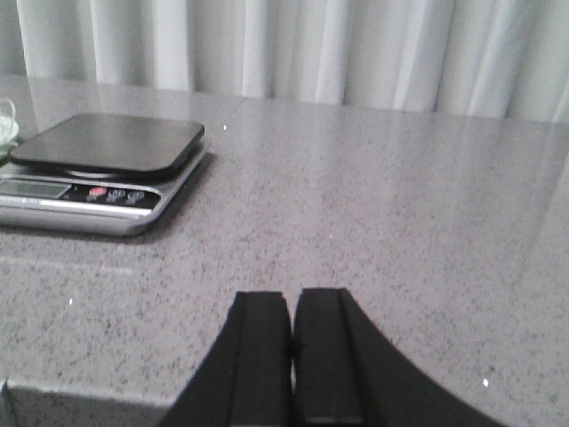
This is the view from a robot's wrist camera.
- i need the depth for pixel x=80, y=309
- 24.7 centimetres
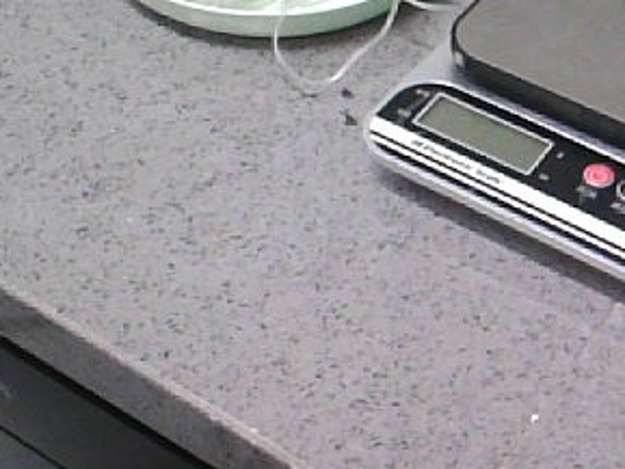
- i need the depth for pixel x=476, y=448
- 35.3 centimetres
